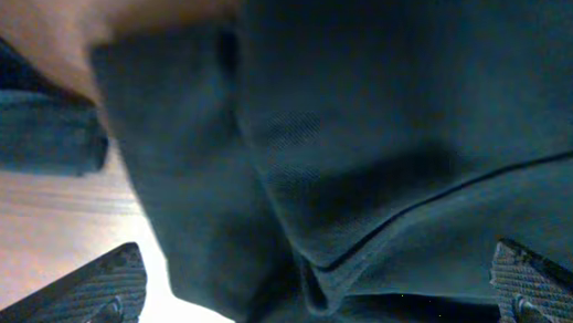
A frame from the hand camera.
Which lateral side of the fingertips, as seen in the photo, is the garment near (432,120) on? right
Compared to the garment near (432,120), does the dark fabric near (34,131) lie to the left or the right in this wrist-camera image? left
Would going 10 centimeters forward take the gripper's fingertips beyond the garment near (432,120)? (yes/no) yes
